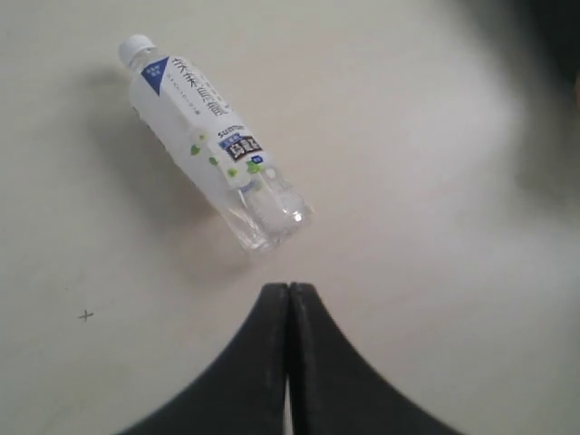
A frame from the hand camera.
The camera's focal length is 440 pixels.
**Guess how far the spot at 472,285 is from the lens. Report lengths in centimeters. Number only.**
41.4

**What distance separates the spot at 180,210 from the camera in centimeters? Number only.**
37.1

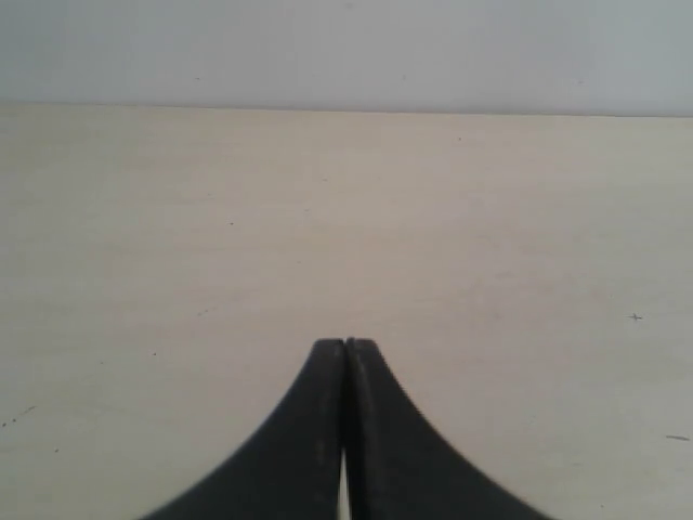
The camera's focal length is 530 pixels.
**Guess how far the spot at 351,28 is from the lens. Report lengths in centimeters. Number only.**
62.8

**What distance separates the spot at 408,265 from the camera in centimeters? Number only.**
43.3

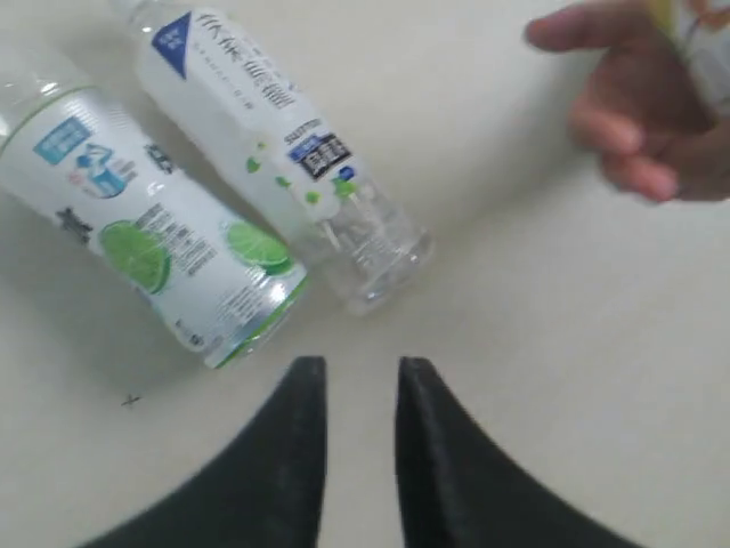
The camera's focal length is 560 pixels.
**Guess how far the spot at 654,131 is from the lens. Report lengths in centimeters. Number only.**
23.9

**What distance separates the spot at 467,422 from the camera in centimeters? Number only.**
9.1

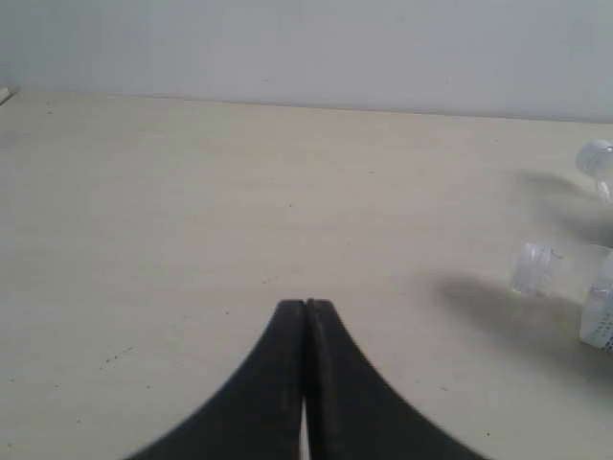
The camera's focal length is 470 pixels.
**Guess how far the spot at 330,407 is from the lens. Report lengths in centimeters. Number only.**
7.2

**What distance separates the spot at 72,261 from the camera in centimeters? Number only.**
39.0

